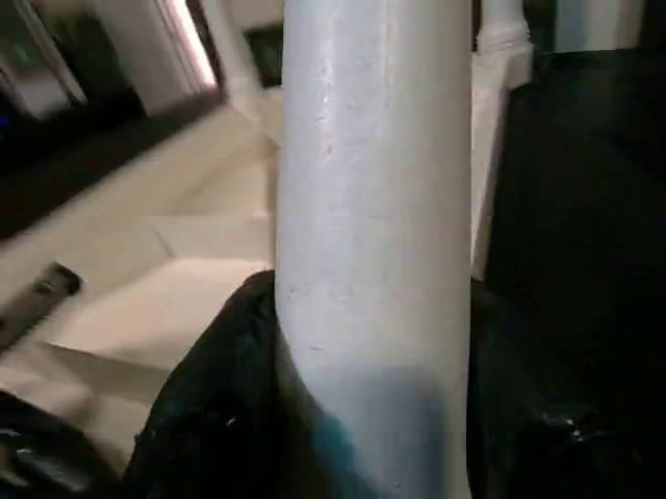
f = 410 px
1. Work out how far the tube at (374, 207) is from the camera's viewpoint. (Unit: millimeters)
I'd say 71 mm.
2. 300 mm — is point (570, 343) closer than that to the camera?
Yes
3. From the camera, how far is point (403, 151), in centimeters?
Approximately 7.1 cm.
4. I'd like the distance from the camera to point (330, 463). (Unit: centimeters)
That's 7.2 cm.
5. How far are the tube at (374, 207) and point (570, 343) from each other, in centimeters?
I'd say 17.9 cm.
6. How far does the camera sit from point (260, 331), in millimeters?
Somewhere near 77 mm.
